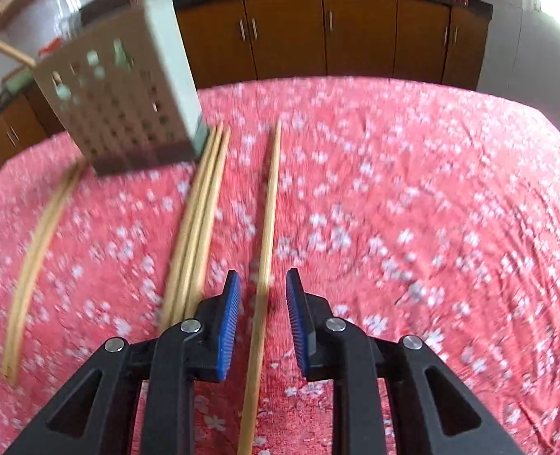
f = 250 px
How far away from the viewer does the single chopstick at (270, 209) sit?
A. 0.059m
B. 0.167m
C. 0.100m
B

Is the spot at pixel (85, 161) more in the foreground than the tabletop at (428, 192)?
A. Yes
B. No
B

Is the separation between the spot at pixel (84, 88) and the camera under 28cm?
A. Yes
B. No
A

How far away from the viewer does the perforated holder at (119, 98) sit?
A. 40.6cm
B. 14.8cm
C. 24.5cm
B

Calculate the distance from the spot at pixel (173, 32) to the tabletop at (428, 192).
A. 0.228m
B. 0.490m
A

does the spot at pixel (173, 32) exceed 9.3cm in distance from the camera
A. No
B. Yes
B

